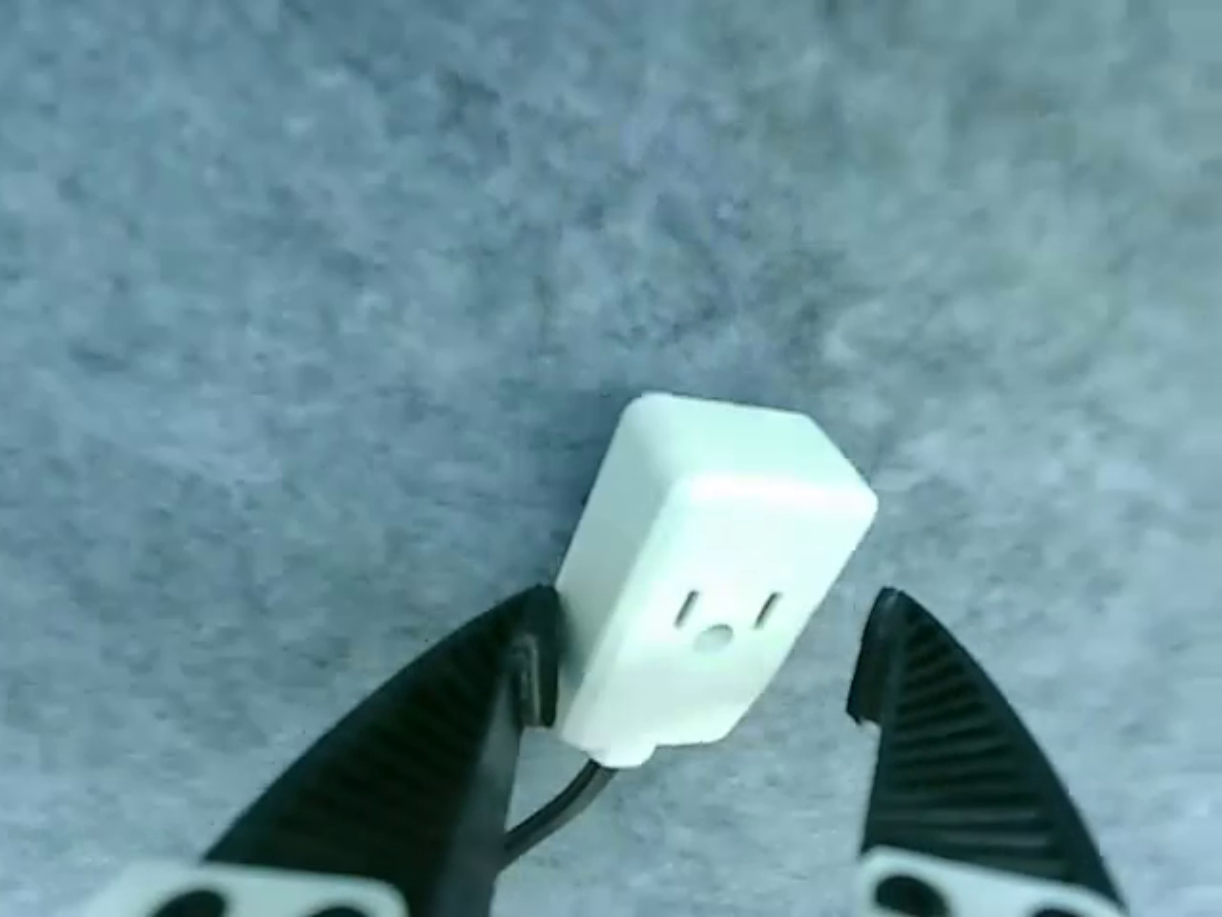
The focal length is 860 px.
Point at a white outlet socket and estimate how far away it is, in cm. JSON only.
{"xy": [711, 562], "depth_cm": 10.1}
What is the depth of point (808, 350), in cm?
11.3
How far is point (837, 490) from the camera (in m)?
0.103
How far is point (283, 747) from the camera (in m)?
0.147
